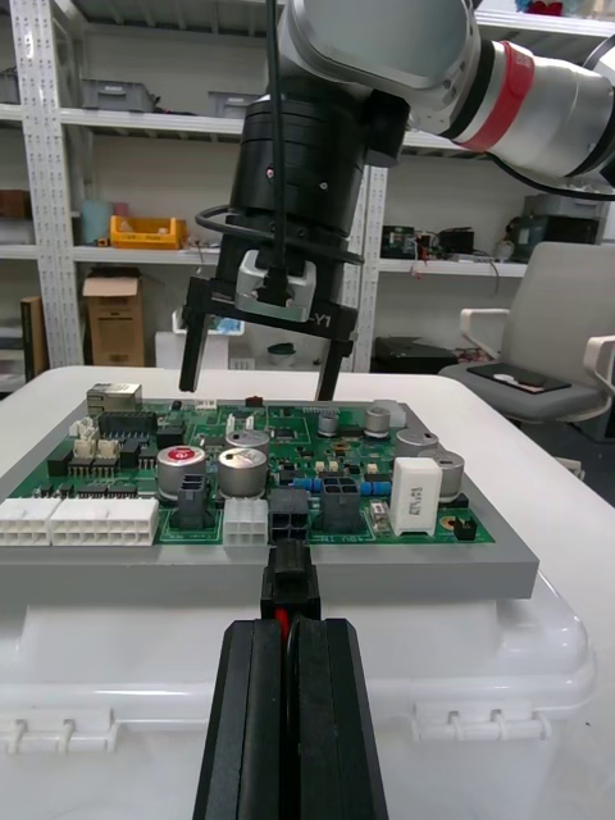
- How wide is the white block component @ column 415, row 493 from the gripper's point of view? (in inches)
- 0.6 in
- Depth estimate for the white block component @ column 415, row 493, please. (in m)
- 0.167 m
